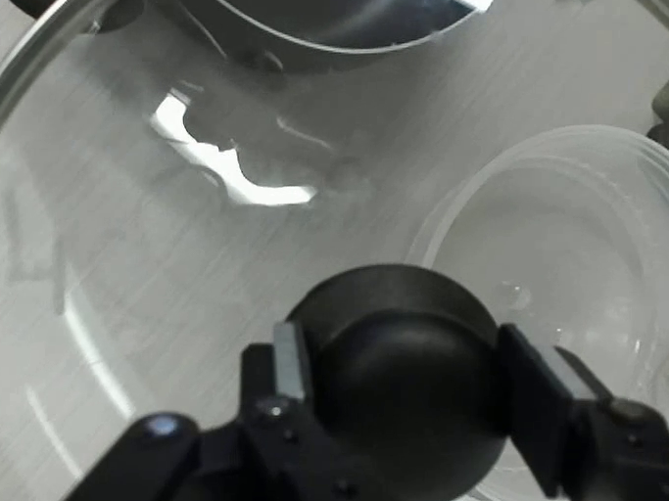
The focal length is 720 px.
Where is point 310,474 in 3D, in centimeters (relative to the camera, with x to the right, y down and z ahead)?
(-0.3, 3.2, 10.0)

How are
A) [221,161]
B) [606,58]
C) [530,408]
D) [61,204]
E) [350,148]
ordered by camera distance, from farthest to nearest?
[606,58], [350,148], [221,161], [61,204], [530,408]

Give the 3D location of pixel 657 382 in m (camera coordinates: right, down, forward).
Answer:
(0.228, 0.094, 0.530)

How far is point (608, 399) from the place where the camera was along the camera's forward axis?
134 millimetres

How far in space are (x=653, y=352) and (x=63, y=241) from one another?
0.413 m

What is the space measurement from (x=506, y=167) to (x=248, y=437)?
41.1 cm

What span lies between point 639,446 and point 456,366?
0.140 ft

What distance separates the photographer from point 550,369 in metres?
0.148

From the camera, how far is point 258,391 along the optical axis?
0.454 feet

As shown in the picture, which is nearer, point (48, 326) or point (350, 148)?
point (48, 326)

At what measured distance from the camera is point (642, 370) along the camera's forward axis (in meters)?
0.536

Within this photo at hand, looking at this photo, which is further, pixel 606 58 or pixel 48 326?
pixel 606 58

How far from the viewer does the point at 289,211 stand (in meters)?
0.458

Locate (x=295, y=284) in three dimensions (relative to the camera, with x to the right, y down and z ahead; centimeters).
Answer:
(-2.6, 2.2, 46.1)

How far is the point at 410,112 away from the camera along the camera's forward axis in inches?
19.26

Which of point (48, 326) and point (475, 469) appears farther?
point (48, 326)

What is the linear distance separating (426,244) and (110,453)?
1.303 feet

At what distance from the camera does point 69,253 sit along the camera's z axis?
41.0 centimetres

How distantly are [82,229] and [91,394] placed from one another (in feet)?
0.327

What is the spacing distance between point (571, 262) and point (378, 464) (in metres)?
0.398

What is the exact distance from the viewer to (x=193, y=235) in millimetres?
436

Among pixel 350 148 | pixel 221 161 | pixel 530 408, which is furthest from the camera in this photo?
pixel 350 148

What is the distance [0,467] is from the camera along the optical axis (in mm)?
400
